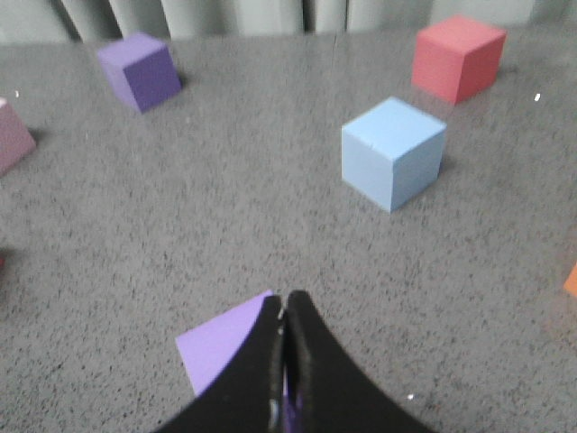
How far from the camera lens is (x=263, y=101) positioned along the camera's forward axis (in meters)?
0.509

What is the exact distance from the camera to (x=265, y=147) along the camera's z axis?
452 mm

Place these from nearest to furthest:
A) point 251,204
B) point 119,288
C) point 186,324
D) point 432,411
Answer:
point 432,411
point 186,324
point 119,288
point 251,204

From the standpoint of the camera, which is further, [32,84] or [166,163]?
[32,84]

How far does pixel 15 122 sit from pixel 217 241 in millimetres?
269

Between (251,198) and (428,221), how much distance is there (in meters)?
0.155

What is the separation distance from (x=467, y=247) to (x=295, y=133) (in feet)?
0.679

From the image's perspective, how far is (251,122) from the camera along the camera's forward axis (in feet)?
1.589

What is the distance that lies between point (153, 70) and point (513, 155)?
0.383 meters

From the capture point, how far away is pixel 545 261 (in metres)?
0.328

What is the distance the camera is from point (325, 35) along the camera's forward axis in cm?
59.8

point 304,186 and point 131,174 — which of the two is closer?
point 304,186

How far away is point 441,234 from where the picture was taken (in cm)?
35.5

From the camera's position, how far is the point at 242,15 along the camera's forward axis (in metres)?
0.633

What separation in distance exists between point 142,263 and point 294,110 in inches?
9.21

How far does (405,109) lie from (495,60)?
0.511ft

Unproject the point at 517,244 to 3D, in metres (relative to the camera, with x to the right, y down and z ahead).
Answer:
(0.176, 0.029, 0.340)

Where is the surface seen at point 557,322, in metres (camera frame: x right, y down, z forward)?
(0.180, 0.077, 0.296)

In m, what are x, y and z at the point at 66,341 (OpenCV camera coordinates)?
(-0.160, 0.099, 0.327)

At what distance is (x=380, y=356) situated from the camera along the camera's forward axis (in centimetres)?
29.4

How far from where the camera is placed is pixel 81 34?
26.58 inches

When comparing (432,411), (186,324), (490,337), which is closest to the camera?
(432,411)

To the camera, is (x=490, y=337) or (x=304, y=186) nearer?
(x=490, y=337)
